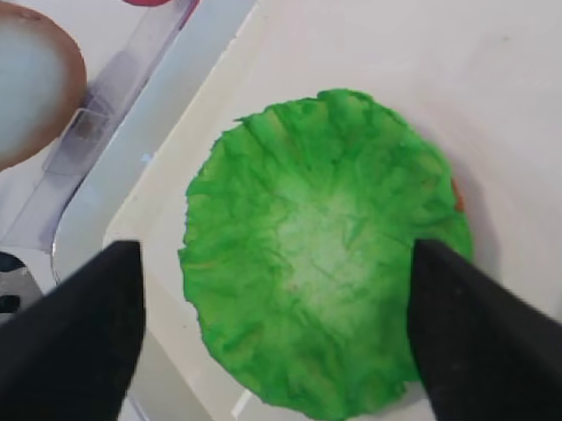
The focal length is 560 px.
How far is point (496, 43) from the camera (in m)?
0.214
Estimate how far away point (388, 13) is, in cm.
23.9
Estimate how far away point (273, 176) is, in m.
0.225
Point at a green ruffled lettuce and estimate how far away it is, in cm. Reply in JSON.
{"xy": [313, 196], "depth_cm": 22.1}
